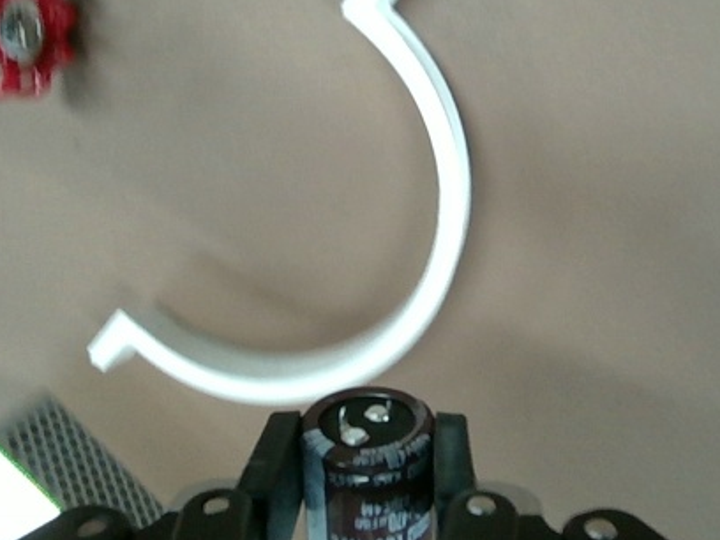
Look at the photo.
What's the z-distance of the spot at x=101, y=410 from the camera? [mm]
324 mm
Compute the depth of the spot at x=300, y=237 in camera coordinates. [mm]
270 mm
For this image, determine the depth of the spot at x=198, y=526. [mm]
117 mm
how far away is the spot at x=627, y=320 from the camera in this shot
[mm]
245 mm
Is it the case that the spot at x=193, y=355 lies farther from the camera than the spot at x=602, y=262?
yes
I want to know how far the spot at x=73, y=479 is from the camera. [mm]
314 mm
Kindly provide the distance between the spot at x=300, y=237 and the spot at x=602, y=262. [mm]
114 mm
